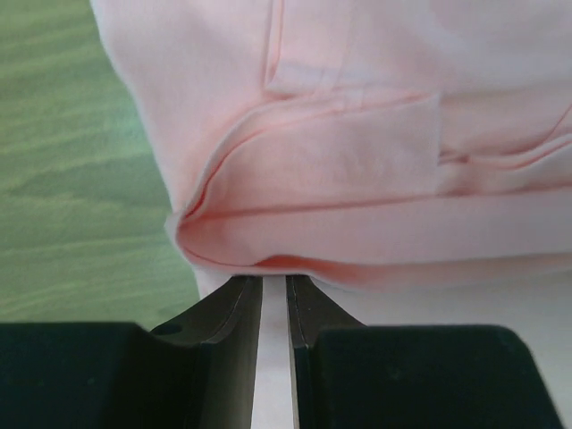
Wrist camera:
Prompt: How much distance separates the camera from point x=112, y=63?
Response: 0.14 m

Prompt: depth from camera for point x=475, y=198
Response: 0.14 m

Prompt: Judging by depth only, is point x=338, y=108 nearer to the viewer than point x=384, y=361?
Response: No

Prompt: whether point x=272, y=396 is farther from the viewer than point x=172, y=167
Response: Yes

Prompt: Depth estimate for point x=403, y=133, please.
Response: 0.13 m

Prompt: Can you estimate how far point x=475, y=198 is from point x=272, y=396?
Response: 0.15 m

